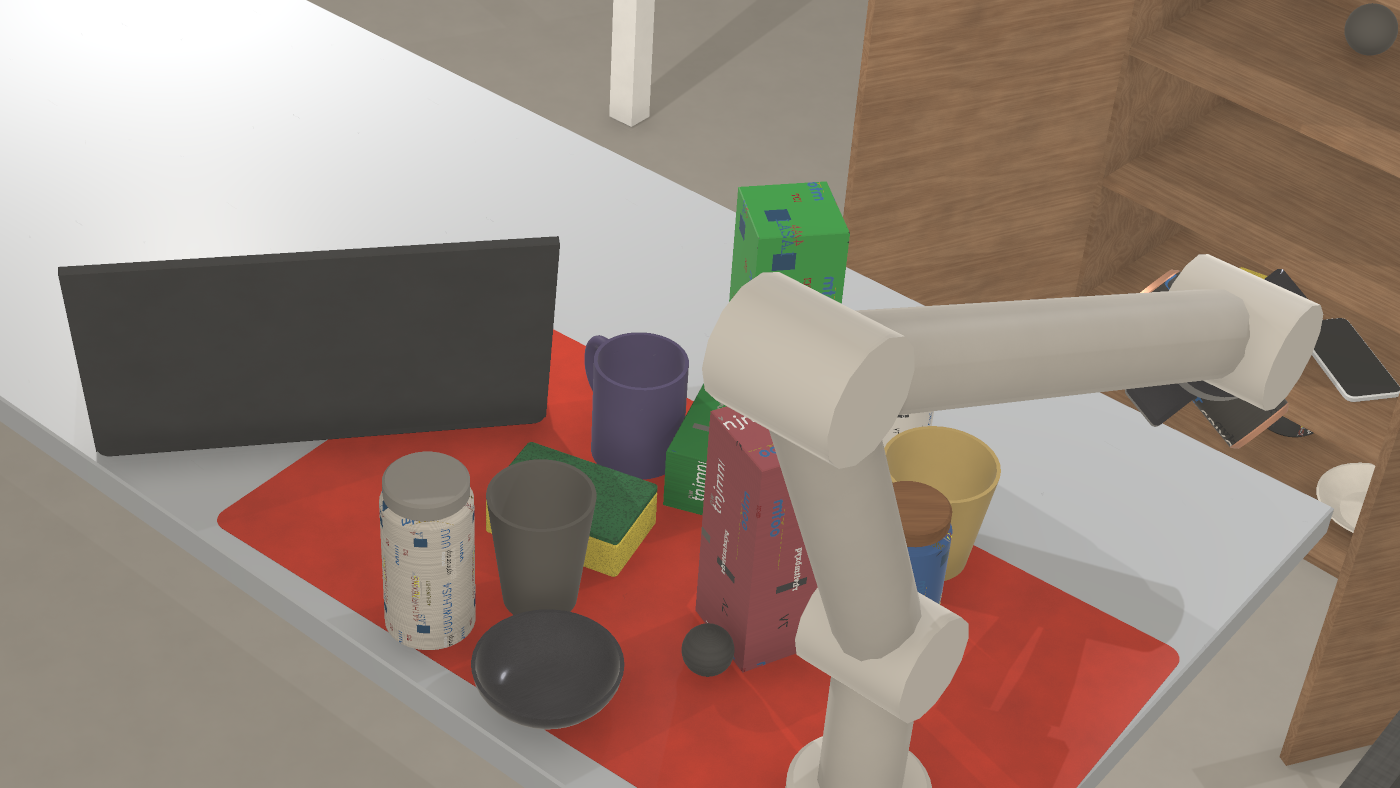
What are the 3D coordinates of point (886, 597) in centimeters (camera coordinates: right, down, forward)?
(10.7, 11.6, 121.8)

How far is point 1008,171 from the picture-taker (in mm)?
2497

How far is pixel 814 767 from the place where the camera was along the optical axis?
140.2 centimetres

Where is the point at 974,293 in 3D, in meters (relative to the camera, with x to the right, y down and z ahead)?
(0.335, -0.123, 2.596)

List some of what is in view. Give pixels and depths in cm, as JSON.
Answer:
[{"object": "cup", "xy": [540, 554], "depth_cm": 148.9}, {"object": "laptop", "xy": [313, 344], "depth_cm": 158.9}]

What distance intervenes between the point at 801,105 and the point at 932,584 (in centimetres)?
196.9

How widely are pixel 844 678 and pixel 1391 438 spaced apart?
952 millimetres

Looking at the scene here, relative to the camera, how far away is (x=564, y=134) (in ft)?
6.80

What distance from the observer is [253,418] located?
165.1 centimetres

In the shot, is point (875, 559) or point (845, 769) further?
point (845, 769)

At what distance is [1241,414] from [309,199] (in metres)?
0.88

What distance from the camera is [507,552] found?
1500 millimetres

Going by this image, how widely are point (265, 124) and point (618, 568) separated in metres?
0.71

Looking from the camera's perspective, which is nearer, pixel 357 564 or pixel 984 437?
pixel 357 564

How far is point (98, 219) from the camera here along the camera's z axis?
1.91 m

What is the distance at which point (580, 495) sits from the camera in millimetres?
1530

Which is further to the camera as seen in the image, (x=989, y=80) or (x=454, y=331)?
(x=989, y=80)

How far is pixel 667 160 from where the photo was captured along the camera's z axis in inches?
127.32
